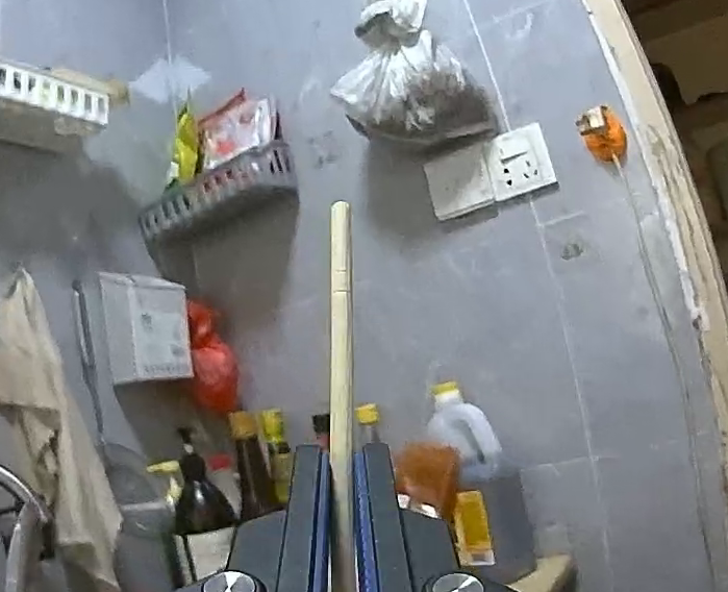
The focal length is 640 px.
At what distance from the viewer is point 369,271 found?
3.004 ft

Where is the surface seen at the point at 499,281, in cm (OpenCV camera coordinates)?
(17.5, -1.8, 81.6)

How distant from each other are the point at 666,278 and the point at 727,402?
16.8 centimetres

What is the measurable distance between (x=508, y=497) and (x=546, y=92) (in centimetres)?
51.6

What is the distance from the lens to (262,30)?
1047mm

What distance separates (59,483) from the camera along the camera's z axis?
0.703m

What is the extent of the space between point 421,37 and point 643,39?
61.31 inches

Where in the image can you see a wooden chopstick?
(341, 353)

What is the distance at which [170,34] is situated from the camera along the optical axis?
1178 millimetres

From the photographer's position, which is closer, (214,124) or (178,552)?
(178,552)

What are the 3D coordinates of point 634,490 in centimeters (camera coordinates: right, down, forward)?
(33.3, 23.6, 71.0)

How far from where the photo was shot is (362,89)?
0.824 metres

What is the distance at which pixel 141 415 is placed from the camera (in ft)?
2.963

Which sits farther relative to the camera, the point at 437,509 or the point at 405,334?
the point at 405,334

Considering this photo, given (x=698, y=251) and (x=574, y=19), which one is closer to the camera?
(x=698, y=251)

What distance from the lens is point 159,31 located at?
116.8cm

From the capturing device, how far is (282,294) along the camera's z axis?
99.2 cm

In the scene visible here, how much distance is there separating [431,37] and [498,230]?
0.909 feet
